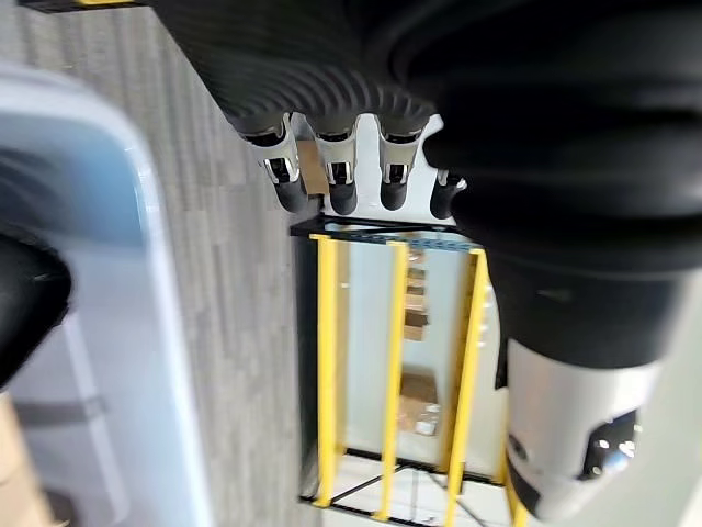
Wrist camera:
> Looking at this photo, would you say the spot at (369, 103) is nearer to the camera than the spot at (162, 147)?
yep
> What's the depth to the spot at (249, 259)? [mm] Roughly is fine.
It's about 1048 millimetres away.
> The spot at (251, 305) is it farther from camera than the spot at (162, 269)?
yep
